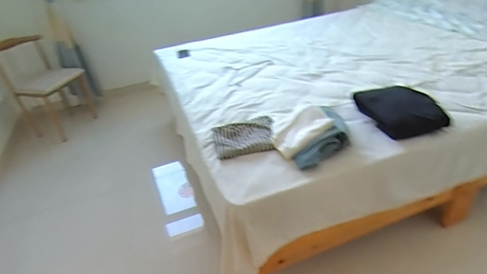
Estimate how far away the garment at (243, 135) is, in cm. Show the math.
Opposite edges: (213, 143), (272, 132)
Real span ≈ 22.7 cm
Span in the image = sqrt((272 - 213)^2 + (143 - 132)^2) = 60 px
Focal length ≈ 330 px
Distance = focal length * real span / span in the image = 330 * 22.7 / 60 = 124.8 cm
